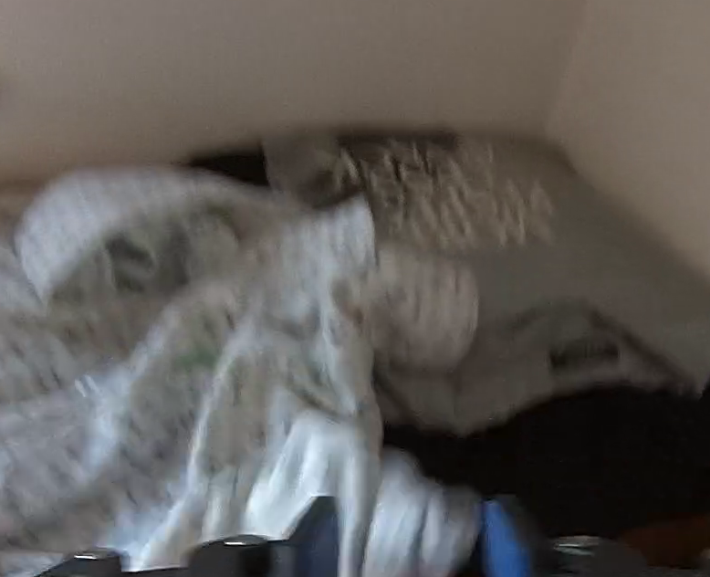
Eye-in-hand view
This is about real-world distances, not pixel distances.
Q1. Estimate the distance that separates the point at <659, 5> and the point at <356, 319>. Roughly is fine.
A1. about 409 mm

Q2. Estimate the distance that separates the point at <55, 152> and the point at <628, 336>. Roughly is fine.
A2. about 473 mm

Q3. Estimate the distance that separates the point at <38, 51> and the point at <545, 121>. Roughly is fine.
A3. about 486 mm

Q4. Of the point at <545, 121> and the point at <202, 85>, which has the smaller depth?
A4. the point at <202, 85>

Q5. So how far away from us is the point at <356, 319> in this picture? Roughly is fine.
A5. about 355 mm

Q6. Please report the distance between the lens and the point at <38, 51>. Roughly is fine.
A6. about 496 mm

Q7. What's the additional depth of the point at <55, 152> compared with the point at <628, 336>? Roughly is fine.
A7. about 116 mm

